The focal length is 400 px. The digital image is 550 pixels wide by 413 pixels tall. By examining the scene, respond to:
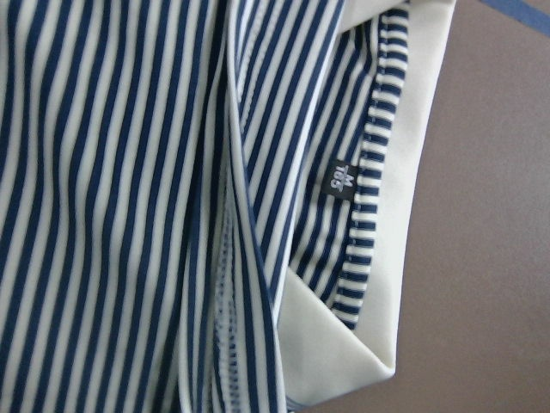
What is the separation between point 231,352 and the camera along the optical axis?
0.133 meters

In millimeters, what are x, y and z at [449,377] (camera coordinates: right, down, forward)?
(79, 78, 180)

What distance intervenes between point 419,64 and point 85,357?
0.530 feet

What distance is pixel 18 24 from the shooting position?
0.117m

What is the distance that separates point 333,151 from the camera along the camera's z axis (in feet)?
0.500

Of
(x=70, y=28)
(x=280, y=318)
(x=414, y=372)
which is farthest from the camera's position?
(x=414, y=372)

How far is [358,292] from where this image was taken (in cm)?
15.4

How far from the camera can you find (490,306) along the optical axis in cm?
18.7

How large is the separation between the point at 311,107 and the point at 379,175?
1.54 inches

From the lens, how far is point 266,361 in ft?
0.425

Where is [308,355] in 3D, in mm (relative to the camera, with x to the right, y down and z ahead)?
(12, 56, 147)

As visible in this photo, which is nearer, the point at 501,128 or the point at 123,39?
the point at 123,39

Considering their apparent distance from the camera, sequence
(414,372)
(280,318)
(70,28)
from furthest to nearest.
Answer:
(414,372) → (280,318) → (70,28)

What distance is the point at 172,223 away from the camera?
0.134 m

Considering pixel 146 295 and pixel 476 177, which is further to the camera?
pixel 476 177

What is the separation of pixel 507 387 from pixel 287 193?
0.151m

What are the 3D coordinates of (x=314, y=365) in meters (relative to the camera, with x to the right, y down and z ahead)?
(0.014, 0.059, 0.148)

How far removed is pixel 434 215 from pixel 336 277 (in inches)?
2.21

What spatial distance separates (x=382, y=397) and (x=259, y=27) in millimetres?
156

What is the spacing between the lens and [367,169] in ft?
0.507

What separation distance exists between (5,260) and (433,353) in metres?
0.170

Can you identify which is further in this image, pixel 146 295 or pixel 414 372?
pixel 414 372

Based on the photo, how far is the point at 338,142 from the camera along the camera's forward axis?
15.3 centimetres
